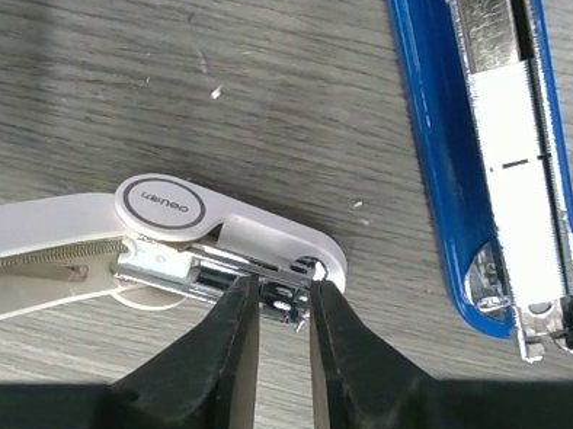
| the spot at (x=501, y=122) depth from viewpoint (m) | 0.122 |
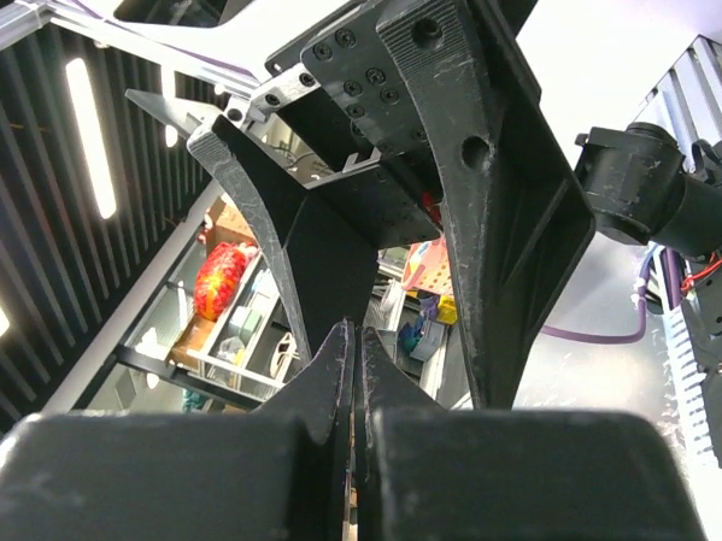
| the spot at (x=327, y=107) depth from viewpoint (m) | 0.192 |
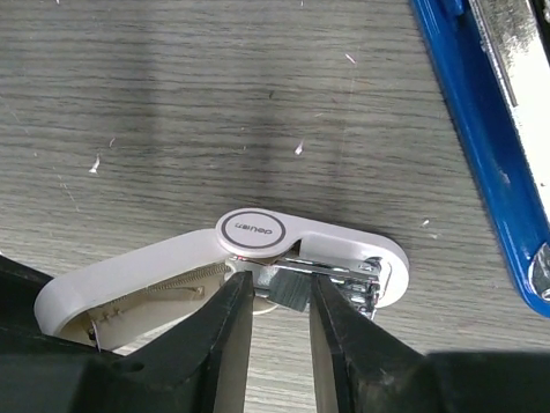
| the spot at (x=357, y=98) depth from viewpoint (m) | 0.144 |
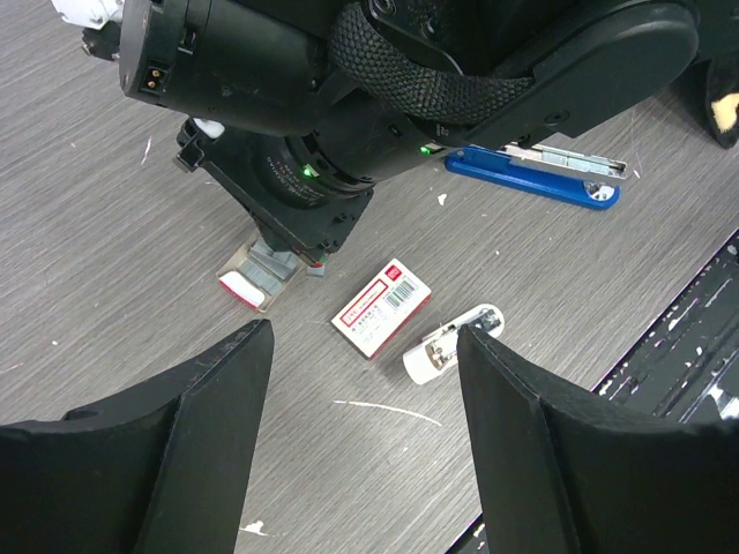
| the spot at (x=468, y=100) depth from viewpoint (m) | 0.121 |
